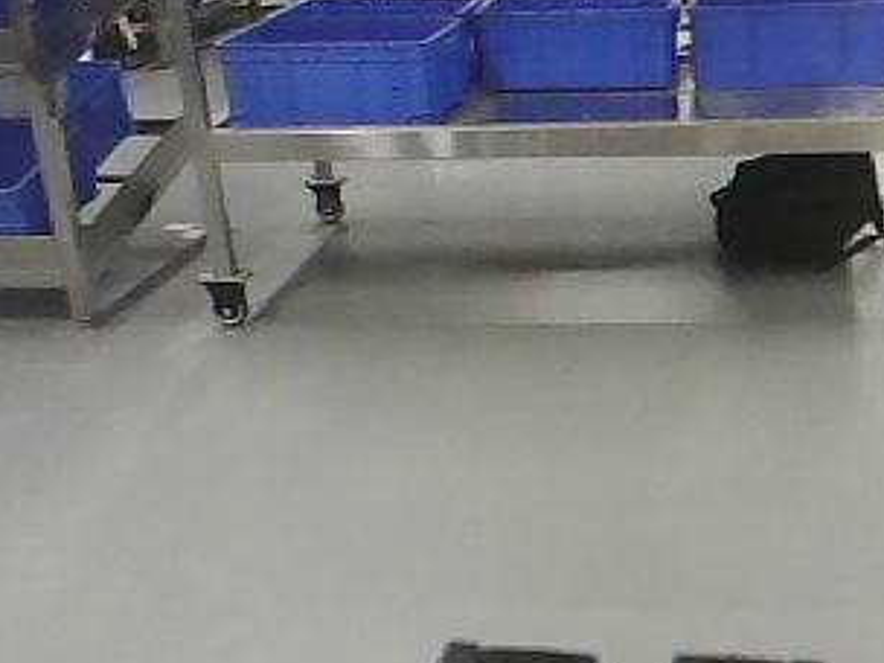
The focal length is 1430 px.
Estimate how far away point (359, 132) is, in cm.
264.9
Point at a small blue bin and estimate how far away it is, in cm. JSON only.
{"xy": [539, 36], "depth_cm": 293.3}
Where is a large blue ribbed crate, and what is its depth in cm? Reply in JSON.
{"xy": [763, 33], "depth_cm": 287.6}
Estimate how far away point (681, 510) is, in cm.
205.0
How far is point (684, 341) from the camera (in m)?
2.642
